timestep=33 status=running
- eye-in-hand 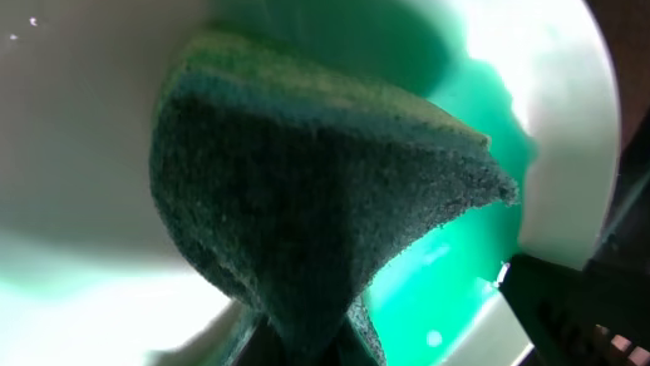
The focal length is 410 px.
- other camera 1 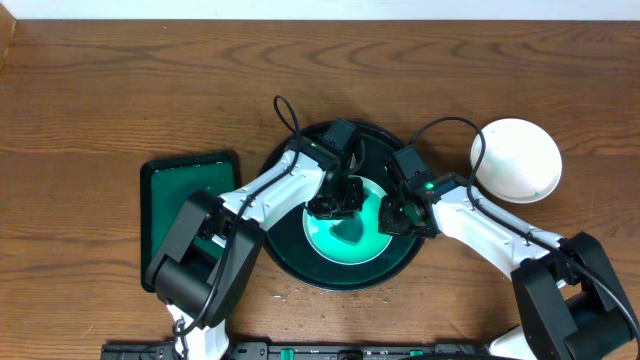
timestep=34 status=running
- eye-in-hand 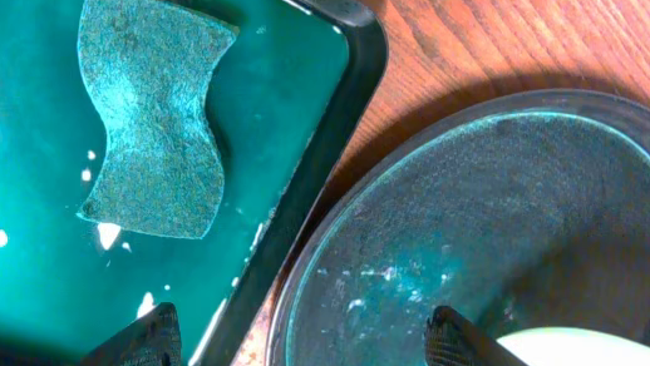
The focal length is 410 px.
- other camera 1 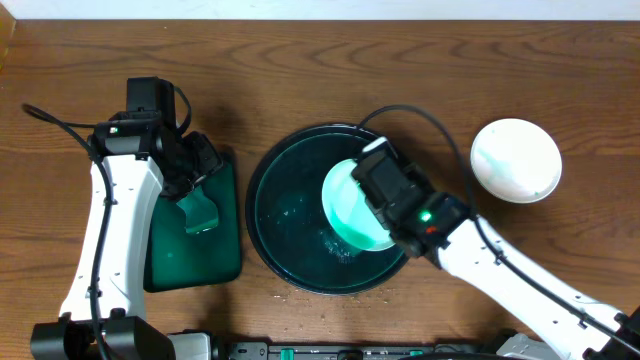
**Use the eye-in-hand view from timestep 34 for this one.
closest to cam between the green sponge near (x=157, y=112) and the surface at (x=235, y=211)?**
green sponge near (x=157, y=112)

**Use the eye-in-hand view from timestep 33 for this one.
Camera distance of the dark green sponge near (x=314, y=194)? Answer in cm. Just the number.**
7.0

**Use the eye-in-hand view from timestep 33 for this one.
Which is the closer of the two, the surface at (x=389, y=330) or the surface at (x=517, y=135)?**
surface at (x=517, y=135)

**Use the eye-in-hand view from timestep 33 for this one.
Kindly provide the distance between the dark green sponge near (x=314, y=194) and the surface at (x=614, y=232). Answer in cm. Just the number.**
14.3

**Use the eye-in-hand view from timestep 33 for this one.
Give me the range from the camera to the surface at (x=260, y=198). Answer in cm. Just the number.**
7.0

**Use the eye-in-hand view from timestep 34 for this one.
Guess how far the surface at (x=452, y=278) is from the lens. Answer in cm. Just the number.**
29.4

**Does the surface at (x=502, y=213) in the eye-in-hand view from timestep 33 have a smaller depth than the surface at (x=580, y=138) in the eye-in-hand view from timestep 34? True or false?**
True

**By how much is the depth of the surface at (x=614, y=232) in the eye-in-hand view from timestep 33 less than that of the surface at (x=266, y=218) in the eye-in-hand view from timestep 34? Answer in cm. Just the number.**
8.9

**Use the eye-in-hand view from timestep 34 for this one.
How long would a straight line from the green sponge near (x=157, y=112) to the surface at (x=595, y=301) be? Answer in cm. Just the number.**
35.3

